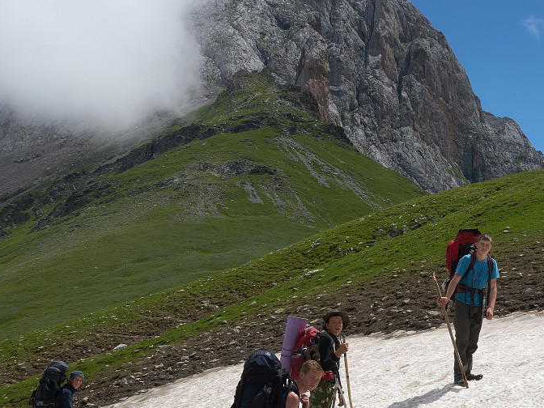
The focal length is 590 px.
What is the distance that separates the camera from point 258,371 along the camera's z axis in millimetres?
10080

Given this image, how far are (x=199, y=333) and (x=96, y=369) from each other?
17.9 feet

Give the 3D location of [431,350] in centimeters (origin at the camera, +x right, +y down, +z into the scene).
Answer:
(555, 515, 1953)

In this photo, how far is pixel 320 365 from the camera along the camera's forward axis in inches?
448

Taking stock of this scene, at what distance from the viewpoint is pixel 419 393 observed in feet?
50.5

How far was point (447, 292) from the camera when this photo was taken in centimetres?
1452

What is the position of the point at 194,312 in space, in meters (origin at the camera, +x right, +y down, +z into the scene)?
(-5.11, 7.59, 41.18)

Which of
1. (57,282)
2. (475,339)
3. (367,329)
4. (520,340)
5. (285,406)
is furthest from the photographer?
(57,282)

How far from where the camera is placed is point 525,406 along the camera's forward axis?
1200 centimetres

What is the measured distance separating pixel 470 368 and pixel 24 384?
2529 cm

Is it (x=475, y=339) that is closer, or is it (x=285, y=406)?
(x=285, y=406)

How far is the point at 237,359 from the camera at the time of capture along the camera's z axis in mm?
27100

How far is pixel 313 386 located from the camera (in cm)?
1011

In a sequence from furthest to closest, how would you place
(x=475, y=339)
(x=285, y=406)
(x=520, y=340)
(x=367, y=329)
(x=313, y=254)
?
(x=313, y=254) > (x=367, y=329) > (x=520, y=340) > (x=475, y=339) > (x=285, y=406)

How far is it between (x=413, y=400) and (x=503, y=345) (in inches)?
186

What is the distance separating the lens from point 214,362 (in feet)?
90.2

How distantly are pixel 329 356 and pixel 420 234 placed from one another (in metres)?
29.8

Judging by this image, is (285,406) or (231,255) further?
(231,255)

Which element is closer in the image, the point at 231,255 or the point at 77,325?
the point at 77,325

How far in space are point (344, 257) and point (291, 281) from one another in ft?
18.3

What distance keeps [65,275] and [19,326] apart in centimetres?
1564

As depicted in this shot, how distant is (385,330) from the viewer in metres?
24.6

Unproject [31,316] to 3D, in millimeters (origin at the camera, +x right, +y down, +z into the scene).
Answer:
(-22805, 11344, 61322)
